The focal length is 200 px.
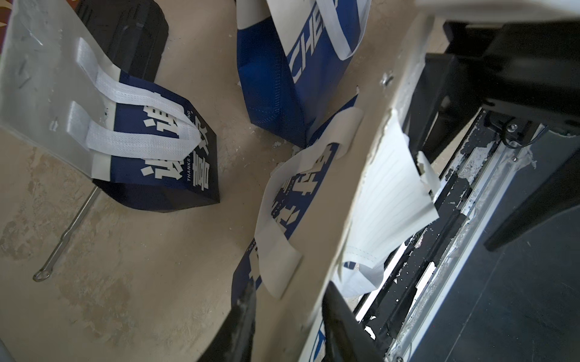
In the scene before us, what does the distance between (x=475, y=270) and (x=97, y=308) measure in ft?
1.945

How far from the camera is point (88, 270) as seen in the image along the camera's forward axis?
0.335 m

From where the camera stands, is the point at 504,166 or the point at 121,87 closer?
the point at 121,87

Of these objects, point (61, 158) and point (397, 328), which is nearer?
point (61, 158)

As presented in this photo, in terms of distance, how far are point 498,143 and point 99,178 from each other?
1.822ft

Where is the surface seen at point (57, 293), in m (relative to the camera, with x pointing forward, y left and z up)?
(0.330, 0.376, -0.174)

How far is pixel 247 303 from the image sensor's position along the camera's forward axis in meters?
0.078

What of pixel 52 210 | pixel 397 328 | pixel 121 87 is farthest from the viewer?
pixel 52 210

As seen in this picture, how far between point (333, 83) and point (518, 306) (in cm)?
40.5

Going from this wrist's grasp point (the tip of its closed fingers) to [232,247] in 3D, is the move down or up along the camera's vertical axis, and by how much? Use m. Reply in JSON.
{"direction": "down", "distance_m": 0.054}

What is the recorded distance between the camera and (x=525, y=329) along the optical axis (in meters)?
0.290

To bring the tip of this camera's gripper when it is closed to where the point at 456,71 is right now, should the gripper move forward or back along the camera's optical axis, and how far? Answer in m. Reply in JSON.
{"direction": "forward", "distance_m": 0.019}

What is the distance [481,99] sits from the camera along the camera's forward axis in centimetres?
13.8

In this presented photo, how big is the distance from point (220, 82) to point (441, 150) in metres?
0.385

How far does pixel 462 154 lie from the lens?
0.349 meters

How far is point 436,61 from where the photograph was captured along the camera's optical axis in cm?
11.6

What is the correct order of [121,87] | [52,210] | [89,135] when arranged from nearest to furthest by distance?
[89,135]
[121,87]
[52,210]

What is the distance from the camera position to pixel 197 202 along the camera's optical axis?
30.2 cm

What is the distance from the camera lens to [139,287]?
0.326m

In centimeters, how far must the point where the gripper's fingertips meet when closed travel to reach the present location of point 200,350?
31.1

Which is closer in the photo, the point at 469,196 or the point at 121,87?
the point at 121,87

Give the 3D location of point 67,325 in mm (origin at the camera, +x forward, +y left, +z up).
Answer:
(319, 348, -215)

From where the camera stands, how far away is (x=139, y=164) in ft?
0.672

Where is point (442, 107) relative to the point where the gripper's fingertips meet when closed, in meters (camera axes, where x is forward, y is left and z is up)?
(0.033, -0.097, 0.093)

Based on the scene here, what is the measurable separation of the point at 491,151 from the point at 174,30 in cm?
64.5

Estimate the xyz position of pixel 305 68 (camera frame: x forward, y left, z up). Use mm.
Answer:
(207, -17, 106)

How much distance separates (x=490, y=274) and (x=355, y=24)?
0.393 meters
